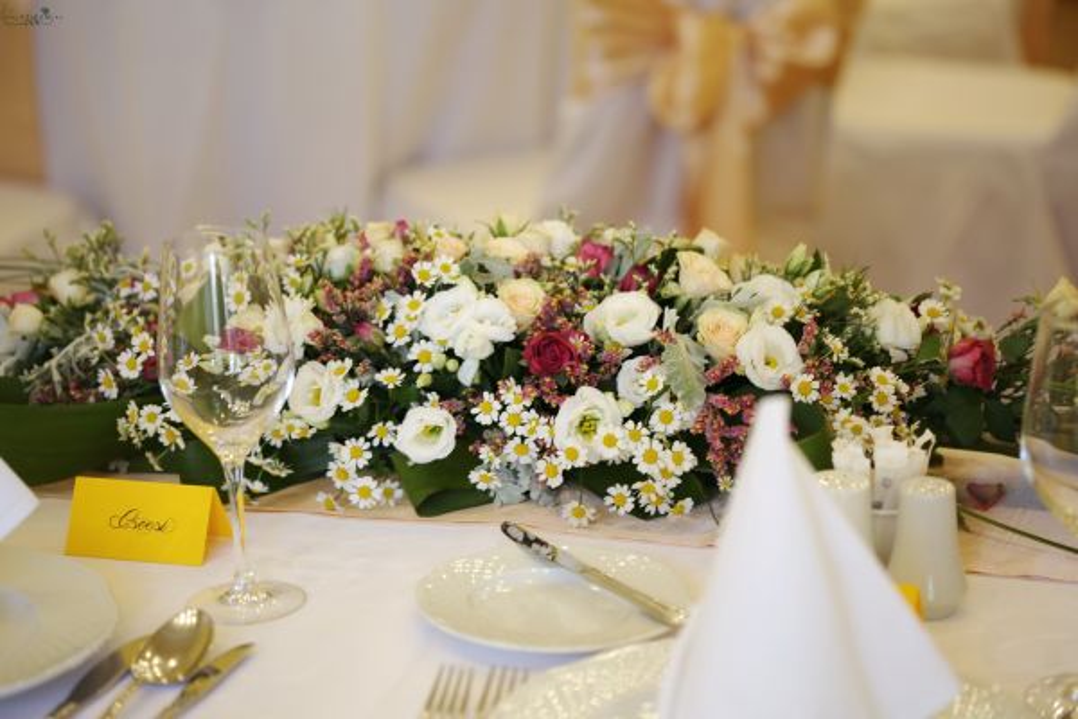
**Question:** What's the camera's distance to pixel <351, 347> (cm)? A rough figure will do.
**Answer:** 130 centimetres

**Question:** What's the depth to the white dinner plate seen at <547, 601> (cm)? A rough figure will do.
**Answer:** 114 centimetres

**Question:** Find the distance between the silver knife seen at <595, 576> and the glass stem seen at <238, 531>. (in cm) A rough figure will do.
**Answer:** 21 centimetres

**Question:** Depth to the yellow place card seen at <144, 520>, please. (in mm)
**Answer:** 1227 millimetres

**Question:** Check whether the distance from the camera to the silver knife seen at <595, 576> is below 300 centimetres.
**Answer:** Yes

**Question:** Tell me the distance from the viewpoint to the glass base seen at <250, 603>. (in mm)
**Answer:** 1155 millimetres

